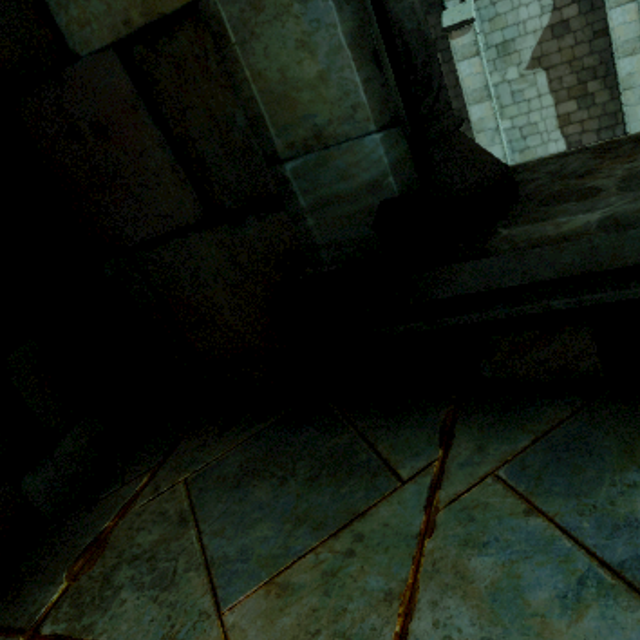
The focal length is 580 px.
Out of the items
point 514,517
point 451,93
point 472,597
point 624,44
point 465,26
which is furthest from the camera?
point 451,93

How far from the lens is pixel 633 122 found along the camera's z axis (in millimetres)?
13797

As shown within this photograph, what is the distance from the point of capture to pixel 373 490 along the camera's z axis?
4.21 feet

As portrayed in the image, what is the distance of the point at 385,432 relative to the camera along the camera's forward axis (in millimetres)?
1435

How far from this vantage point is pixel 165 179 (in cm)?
142

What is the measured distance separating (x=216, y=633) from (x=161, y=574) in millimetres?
255

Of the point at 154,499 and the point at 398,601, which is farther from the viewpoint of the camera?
the point at 154,499

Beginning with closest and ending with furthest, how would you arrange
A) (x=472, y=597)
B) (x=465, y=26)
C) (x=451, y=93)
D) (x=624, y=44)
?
(x=472, y=597)
(x=624, y=44)
(x=465, y=26)
(x=451, y=93)

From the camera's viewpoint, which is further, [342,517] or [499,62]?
[499,62]

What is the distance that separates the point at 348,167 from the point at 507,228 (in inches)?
14.1

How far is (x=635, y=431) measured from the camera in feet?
3.68

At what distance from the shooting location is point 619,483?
104cm

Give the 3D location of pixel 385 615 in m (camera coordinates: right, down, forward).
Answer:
(0.12, 0.51, 1.02)

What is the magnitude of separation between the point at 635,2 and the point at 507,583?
1566 cm

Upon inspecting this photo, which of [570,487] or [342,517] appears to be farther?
[342,517]

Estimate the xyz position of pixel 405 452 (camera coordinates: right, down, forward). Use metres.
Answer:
(0.20, 0.31, 1.34)

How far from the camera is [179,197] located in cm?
143

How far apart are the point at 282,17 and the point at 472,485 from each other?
3.28 feet

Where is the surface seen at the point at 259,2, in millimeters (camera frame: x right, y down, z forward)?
(-112, -609, 1100)

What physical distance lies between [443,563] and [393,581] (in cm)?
10

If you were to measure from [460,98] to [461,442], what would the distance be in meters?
16.1

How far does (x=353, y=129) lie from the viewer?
117cm

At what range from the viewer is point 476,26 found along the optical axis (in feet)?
47.3
